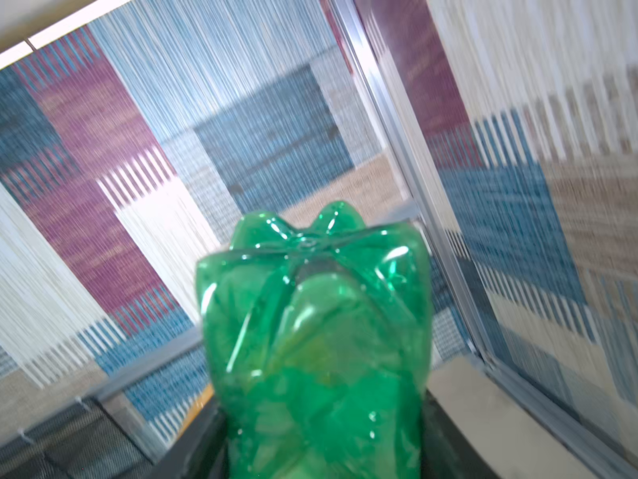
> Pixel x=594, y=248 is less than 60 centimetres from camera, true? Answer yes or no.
Yes.
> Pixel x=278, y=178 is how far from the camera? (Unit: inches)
21.9 inches.
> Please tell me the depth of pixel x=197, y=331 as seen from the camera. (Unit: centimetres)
56.9 centimetres.
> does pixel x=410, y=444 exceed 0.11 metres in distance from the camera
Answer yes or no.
No.
